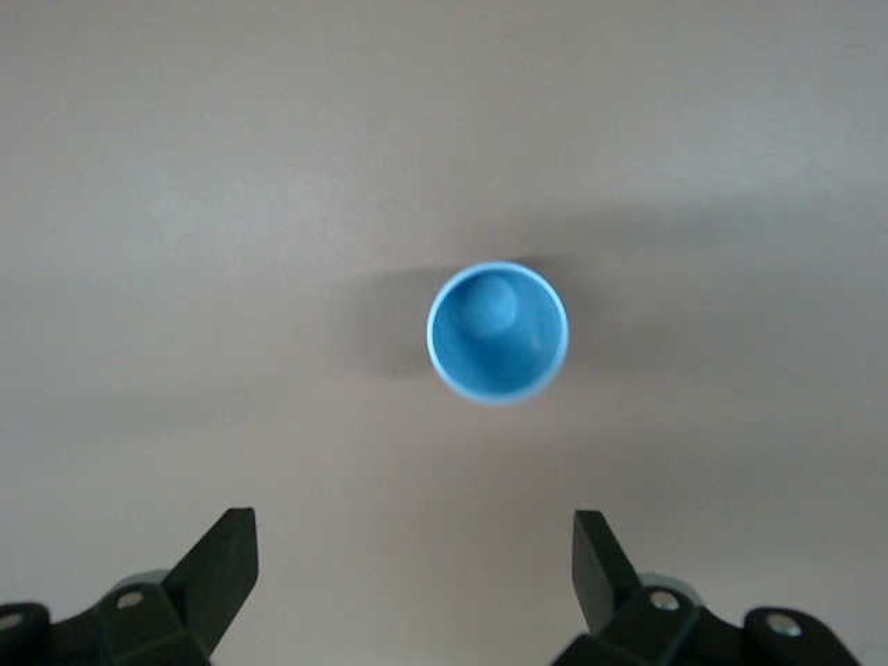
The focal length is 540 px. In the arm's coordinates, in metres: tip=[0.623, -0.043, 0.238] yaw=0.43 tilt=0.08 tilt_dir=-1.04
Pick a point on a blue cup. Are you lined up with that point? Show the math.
Blue cup: pixel (497, 333)
Spot straight below the gripper: (431, 369)
Error right in the image ~ 0.048 m
Error up in the image ~ 0.026 m
Image right, in the arm's axes = (cos(yaw), sin(yaw)) = (cos(0.43), sin(0.43)) = (0.909, 0.417)
Image up, in the arm's axes = (-sin(yaw), cos(yaw)) = (-0.417, 0.909)
Move = error right * image right + error up * image up = 0.048 * (0.909, 0.417) + 0.026 * (-0.417, 0.909) = (0.033, 0.044) m
Goal = tip + move = (0.623, -0.043) + (0.033, 0.044) = (0.656, 0.001) m
Distance to move = sqrt(0.033**2 + 0.044**2) = 0.055 m
Lined up (within 0.02 m)? 0.055 >= 0.02, so no
